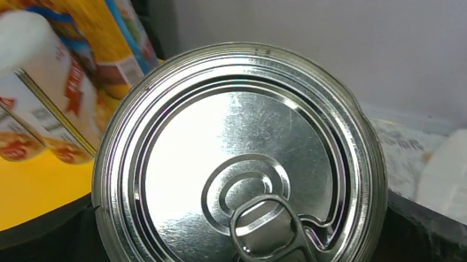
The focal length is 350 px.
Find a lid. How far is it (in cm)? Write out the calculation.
Pixel: (239, 188)
Edges: (92, 190), (385, 190)
Span in the image = 385 - 92 = 293 px
Real span ~ 8.1 cm
Depth = focal length * real span / span in the image = 350 * 8.1 / 293 = 9.7 cm
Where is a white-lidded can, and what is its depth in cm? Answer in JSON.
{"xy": [15, 56], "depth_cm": 23.4}
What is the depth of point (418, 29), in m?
0.561
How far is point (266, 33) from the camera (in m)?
0.690
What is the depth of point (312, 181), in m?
0.096
